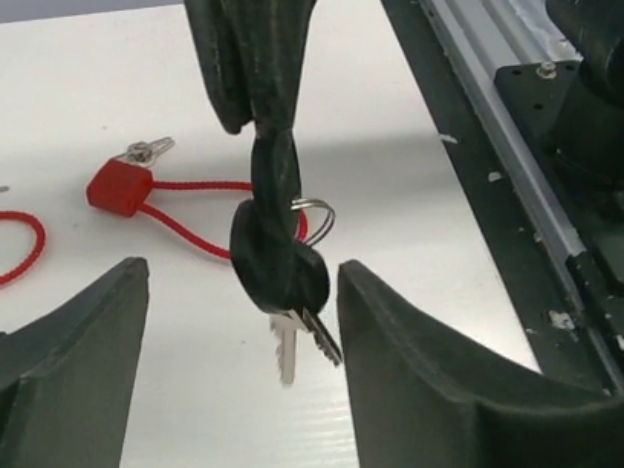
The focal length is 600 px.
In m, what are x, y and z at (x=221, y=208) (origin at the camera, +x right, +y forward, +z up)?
(-0.058, 0.376, 0.016)

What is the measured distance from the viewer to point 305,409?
0.296m

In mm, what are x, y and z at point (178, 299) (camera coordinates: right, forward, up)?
(-76, 334, -36)

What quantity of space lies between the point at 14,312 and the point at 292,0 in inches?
11.54

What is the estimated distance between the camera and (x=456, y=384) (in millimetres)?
79

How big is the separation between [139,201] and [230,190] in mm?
59

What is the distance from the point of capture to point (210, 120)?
432mm

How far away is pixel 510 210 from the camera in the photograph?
401mm

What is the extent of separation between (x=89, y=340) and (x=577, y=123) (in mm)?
340

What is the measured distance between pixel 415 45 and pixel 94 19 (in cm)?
29.4

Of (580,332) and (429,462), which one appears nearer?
(429,462)

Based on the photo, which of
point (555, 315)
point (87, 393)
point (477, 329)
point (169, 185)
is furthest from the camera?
point (169, 185)

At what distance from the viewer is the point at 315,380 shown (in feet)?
1.003

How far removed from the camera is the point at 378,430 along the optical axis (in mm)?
114

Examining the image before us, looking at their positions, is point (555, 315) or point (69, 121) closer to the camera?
point (555, 315)

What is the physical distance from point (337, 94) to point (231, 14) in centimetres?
36.7

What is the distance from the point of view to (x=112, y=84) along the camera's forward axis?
1.510ft

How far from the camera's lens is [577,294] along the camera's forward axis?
13.95 inches

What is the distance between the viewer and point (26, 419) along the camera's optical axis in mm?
74

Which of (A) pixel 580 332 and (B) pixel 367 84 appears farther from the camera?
(B) pixel 367 84

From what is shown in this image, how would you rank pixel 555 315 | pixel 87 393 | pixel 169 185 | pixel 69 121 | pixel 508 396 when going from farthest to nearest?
pixel 69 121 > pixel 169 185 > pixel 555 315 > pixel 87 393 > pixel 508 396

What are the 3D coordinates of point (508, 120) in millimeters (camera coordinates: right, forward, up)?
(138, 430, 81)

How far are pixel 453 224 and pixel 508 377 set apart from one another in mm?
295
